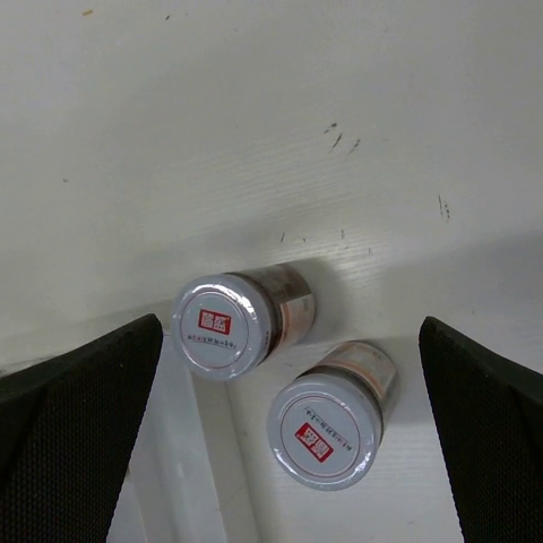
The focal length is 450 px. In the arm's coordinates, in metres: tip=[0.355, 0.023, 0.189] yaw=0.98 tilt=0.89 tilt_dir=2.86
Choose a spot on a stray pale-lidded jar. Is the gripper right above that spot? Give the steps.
Stray pale-lidded jar: pixel (232, 319)
Spot straight below the gripper: (387, 287)
Offset right in the picture ≈ -0.068 m
Offset up in the picture ≈ -0.013 m
Picture right, in the arm's axes = (cos(yaw), sin(yaw)) = (cos(0.98), sin(0.98)) = (0.557, 0.830)
Picture up, in the arm's axes = (-sin(yaw), cos(yaw)) = (-0.830, 0.557)
Move = offset right * picture right + offset up * picture up = -0.068 * (0.557, 0.830) + (-0.013) * (-0.830, 0.557) = (-0.027, -0.064) m
New position = tip + move = (0.355, 0.023) + (-0.027, -0.064) = (0.328, -0.041) m
Distance to move = sqrt((-0.027)^2 + (-0.064)^2) = 0.069 m
Lined up (within 0.02 m)? 0.069 >= 0.02, so no
